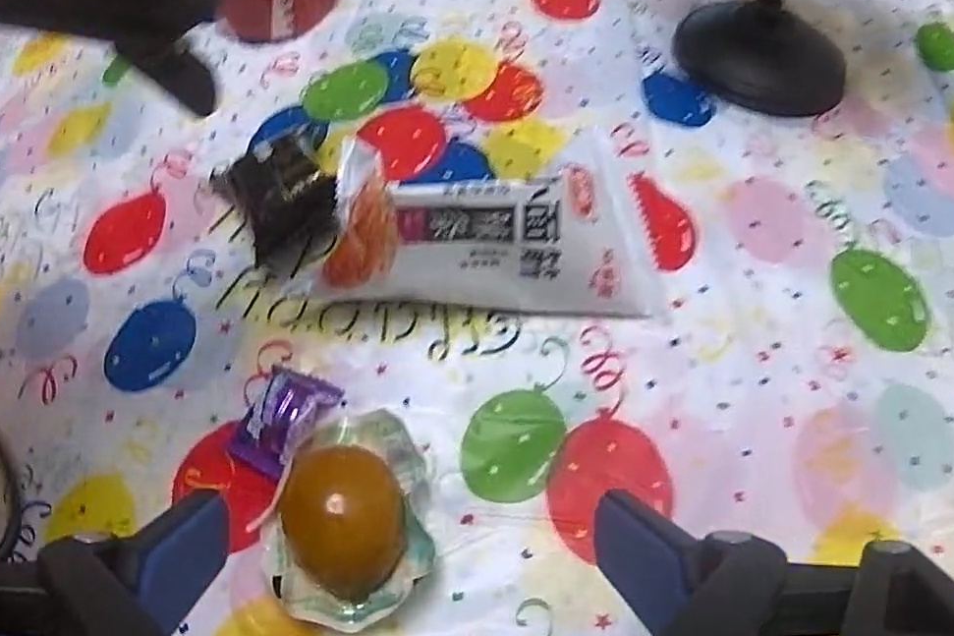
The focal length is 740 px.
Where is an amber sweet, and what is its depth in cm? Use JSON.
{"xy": [340, 501], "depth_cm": 20.5}
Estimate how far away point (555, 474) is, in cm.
23.1
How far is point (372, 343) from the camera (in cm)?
27.1
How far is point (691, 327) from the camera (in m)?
0.26
